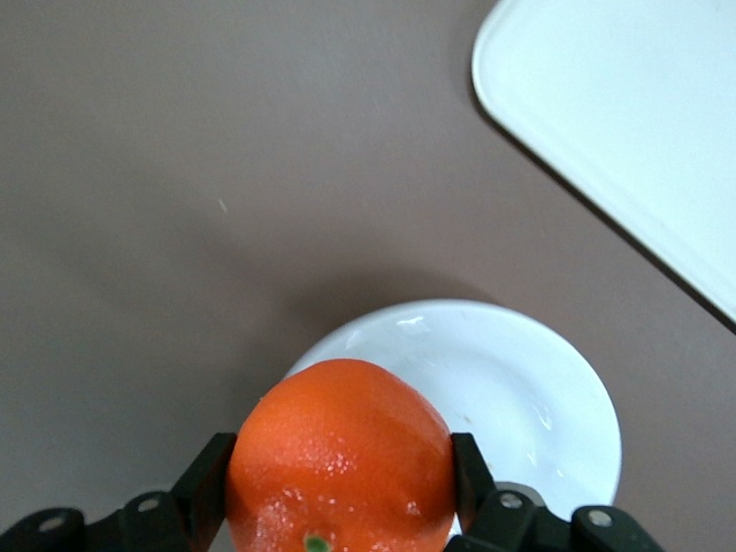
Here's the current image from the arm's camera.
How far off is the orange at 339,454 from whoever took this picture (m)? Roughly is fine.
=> ~0.12 m
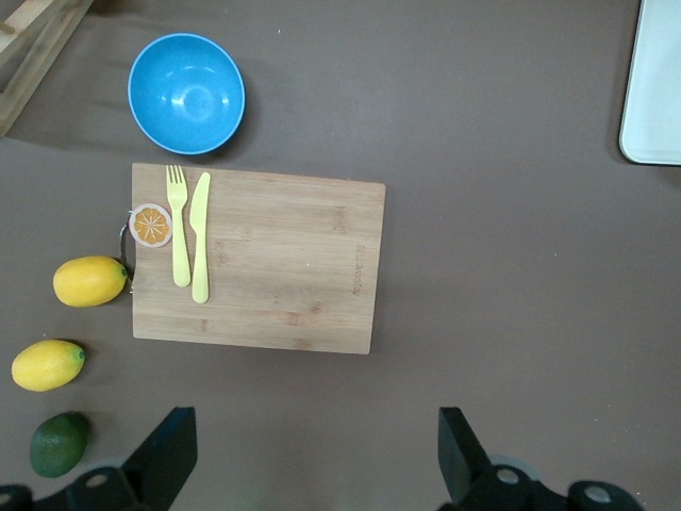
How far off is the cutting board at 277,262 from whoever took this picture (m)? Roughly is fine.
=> ~0.55 m
